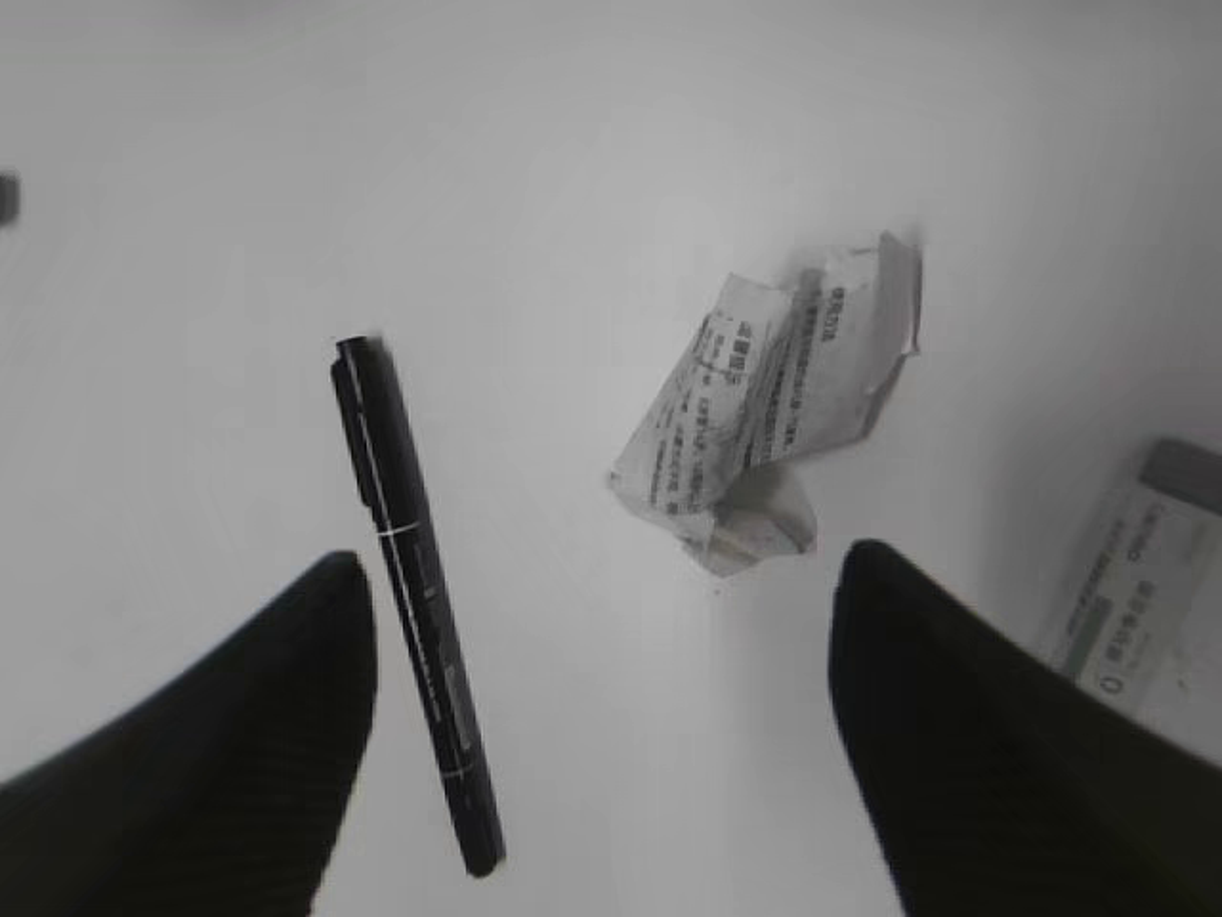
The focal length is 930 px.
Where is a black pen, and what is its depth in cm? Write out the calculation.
Location: (363, 373)
Endpoints: (353, 339), (490, 872)
Size in pixels = √((490 − 353)² + (872 − 339)²) = 550 px
Physical size ≈ 13.6 cm
Depth = focal length × physical size ÷ size in pixels = 930 × 13.6 ÷ 550 = 23.0 cm
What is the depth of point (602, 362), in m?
0.22
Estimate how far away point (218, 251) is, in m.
0.25
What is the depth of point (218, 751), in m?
0.08
